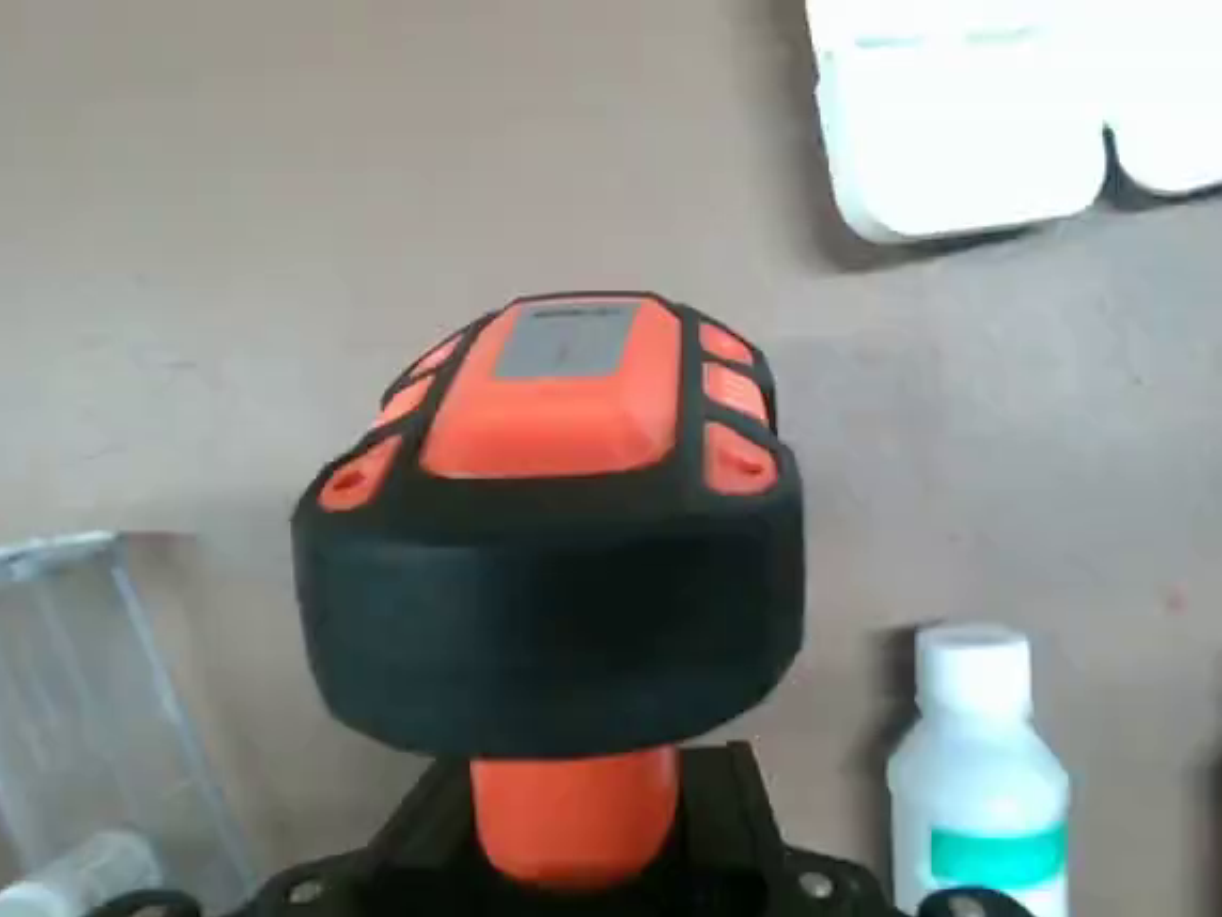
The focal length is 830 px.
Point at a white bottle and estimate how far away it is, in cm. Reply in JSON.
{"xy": [975, 781], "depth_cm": 20.6}
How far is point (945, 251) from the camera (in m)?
0.23
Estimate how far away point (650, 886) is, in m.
0.11
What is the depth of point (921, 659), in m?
0.22
